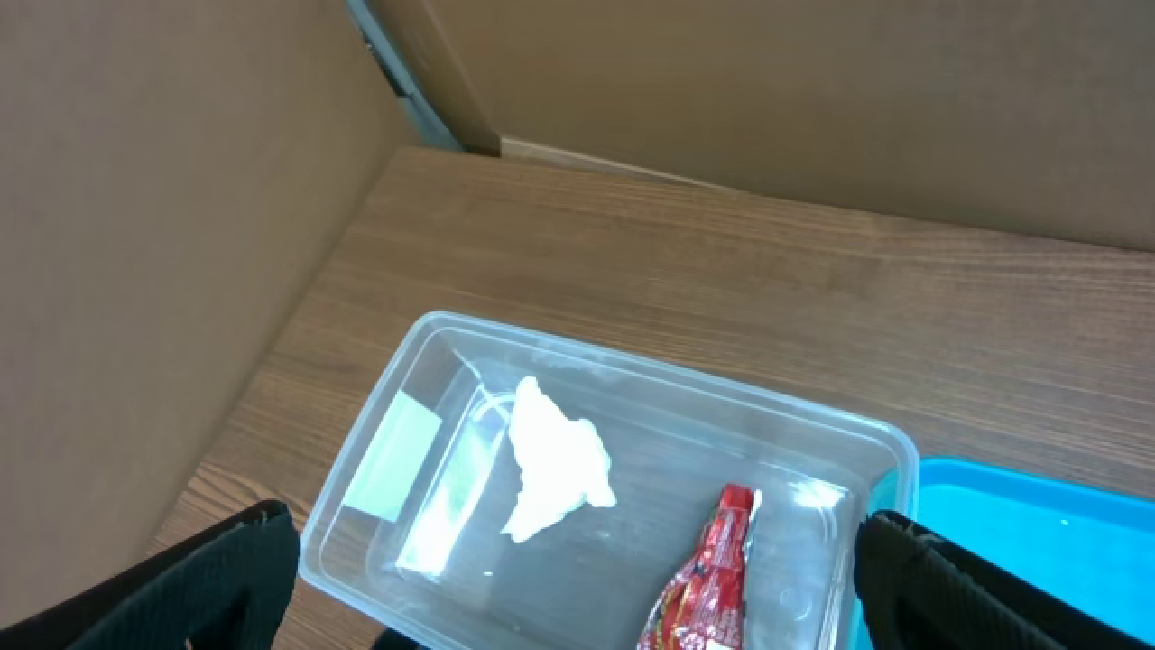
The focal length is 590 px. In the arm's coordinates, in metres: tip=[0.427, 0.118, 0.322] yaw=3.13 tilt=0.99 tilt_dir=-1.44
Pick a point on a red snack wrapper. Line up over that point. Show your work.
Red snack wrapper: at (695, 616)
Going straight down, the gripper lands at: (679, 625)
Offset right in the picture ≈ 0.010 m
Offset up in the picture ≈ 0.004 m
Picture right, in the arm's axes = (cos(yaw), sin(yaw)) = (cos(3.13), sin(3.13)) = (-1.000, 0.012)
Picture up, in the arm's axes = (-sin(yaw), cos(yaw)) = (-0.012, -1.000)
Move = offset right · picture right + offset up · picture up = 0.010 · (-1.000, 0.012) + 0.004 · (-0.012, -1.000) = (-0.010, -0.004) m
Target = tip + move = (0.427, 0.118) + (-0.010, -0.004) = (0.417, 0.114) m
Length of the move = √((-0.010)² + (-0.004)²) = 0.011 m
Lined up to begin with (within 0.02 m)? 0.011 < 0.02, so yes
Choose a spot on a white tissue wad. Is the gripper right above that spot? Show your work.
White tissue wad: at (560, 452)
Going straight down, the gripper lands at: (679, 625)
Offset right in the picture ≈ -0.071 m
Offset up in the picture ≈ 0.103 m
Picture right, in the arm's axes = (cos(yaw), sin(yaw)) = (cos(3.13), sin(3.13)) = (-1.000, 0.012)
Picture up, in the arm's axes = (-sin(yaw), cos(yaw)) = (-0.012, -1.000)
Move = offset right · picture right + offset up · picture up = -0.071 · (-1.000, 0.012) + 0.103 · (-0.012, -1.000) = (0.070, -0.104) m
Target = tip + move = (0.427, 0.118) + (0.070, -0.104) = (0.497, 0.014) m
Length of the move = √(0.070² + (-0.104)²) = 0.125 m
Lined up (within 0.02 m)? 0.125 ≥ 0.02, so no
